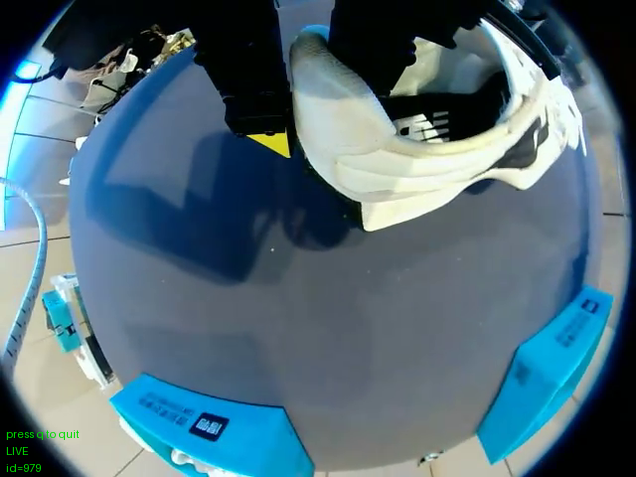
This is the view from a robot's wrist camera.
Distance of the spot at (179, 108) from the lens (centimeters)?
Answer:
About 23.4 cm.
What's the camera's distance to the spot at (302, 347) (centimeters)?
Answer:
About 22.4 cm.
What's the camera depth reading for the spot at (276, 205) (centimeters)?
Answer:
About 21.8 cm.
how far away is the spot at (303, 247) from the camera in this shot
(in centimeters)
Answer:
About 21.6 cm.
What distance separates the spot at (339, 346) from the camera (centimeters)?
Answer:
About 21.7 cm.
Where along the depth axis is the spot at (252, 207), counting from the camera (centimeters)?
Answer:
About 22.3 cm.
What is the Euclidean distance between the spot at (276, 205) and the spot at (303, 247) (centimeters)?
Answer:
About 5.3 cm.
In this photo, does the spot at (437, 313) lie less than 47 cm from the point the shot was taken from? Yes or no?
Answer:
Yes.
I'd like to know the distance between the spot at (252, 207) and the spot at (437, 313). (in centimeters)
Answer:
About 24.6 cm.
